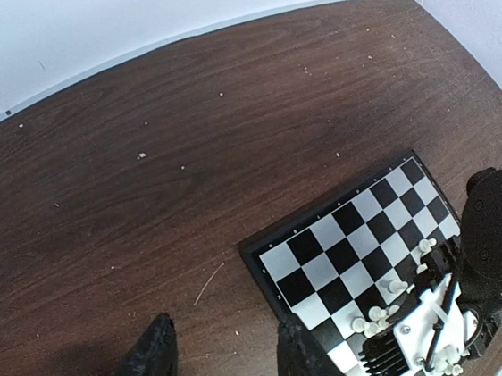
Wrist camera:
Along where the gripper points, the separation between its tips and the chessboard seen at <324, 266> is 170 mm.
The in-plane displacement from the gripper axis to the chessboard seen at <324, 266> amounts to 105 mm right and 129 mm down.
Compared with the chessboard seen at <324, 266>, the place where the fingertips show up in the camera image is lower.
